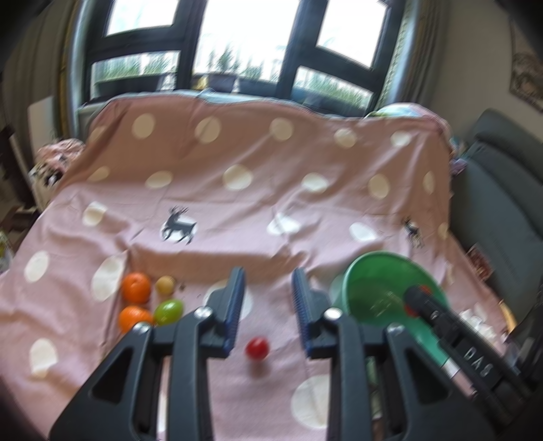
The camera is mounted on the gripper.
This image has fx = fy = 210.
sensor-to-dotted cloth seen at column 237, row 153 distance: 20 in
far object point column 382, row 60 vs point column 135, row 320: point column 382, row 60
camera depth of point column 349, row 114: 49 in
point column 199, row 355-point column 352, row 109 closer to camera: point column 199, row 355
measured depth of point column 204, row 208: 16 in
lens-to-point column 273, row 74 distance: 40 in
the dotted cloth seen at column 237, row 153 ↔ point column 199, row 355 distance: 20 in
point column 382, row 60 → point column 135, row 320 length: 64 in
